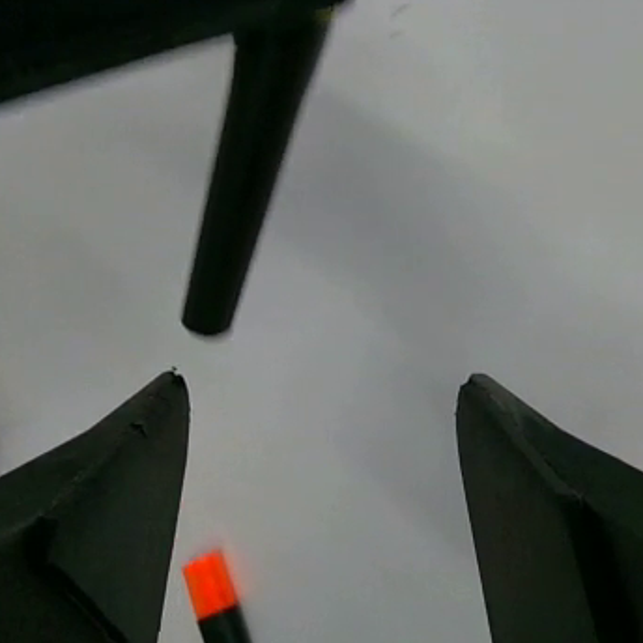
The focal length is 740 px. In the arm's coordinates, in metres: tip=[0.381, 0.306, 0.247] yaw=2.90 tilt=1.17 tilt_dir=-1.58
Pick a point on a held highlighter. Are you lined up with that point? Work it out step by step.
Held highlighter: pixel (249, 180)
Going straight down, the gripper lands at: (570, 439)
Error right in the image: about -0.014 m
Error up in the image: about 0.046 m
Image right, in the arm's axes = (cos(yaw), sin(yaw)) = (cos(2.90), sin(2.90)) = (-0.971, 0.239)
Image up, in the arm's axes = (-sin(yaw), cos(yaw)) = (-0.239, -0.971)
Move = error right * image right + error up * image up = -0.014 * (-0.971, 0.239) + 0.046 * (-0.239, -0.971) = (0.003, -0.048) m
Goal = tip + move = (0.381, 0.306) + (0.003, -0.048) = (0.384, 0.258) m
Length of the move = sqrt(0.003^2 + (-0.048)^2) = 0.048 m
Lined up (within 0.02 m)? 0.048 >= 0.02, so no
